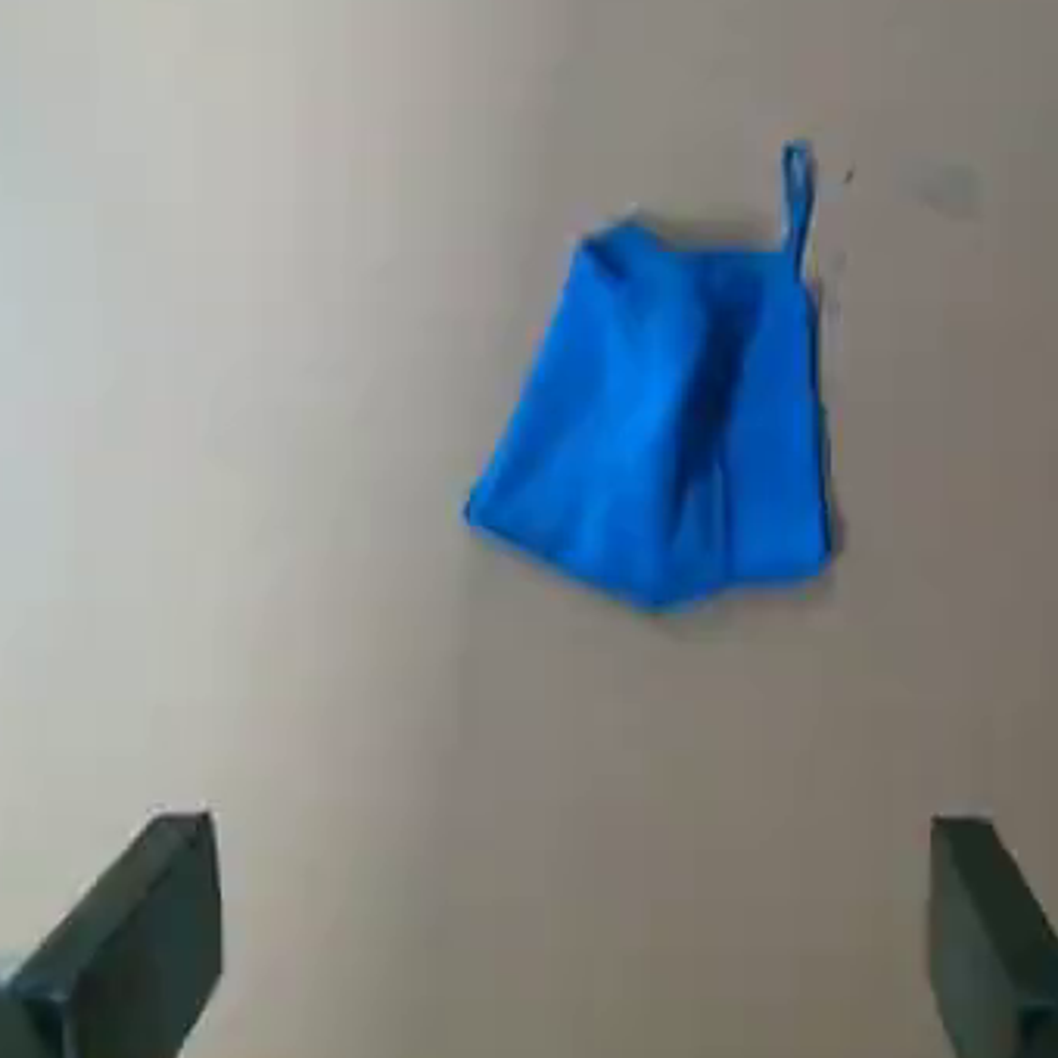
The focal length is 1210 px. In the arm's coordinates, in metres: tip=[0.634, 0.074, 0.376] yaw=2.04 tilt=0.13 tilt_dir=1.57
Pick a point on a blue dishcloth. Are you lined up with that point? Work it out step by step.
Blue dishcloth: at (655, 471)
Where the gripper would land: (530, 385)
Gap right in the picture ≈ 0.053 m
Gap up in the picture ≈ -0.038 m
Picture right, in the arm's axes = (cos(yaw), sin(yaw)) = (cos(2.04), sin(2.04)) = (-0.452, 0.892)
Picture up, in the arm's axes = (-sin(yaw), cos(yaw)) = (-0.892, -0.452)
Move = gap right × picture right + gap up × picture up = 0.053 × (-0.452, 0.892) + (-0.038) × (-0.892, -0.452) = (0.010, 0.064) m
New position = tip + move = (0.634, 0.074) + (0.010, 0.064) = (0.644, 0.138) m
Distance to move = √(0.010² + 0.064²) = 0.065 m
Lined up (within 0.02 m)? 0.065 ≥ 0.02, so no
